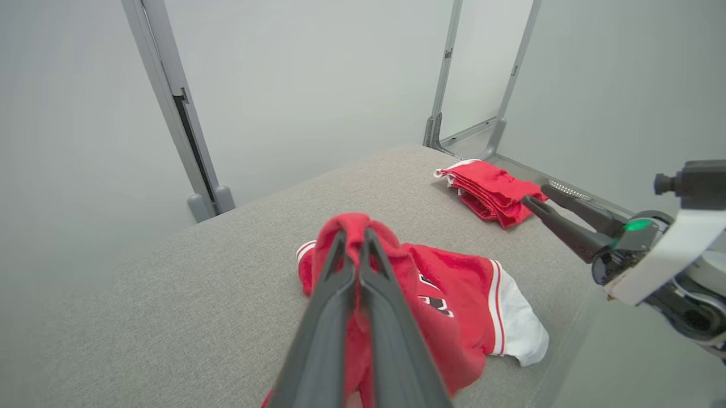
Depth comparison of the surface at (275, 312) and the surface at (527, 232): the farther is the surface at (527, 232).
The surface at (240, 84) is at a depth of 69.7 centimeters.
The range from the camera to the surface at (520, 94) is 117.3 centimeters.
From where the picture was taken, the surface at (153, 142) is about 63.7 centimeters away.
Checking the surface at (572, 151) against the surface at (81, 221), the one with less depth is the surface at (81, 221).
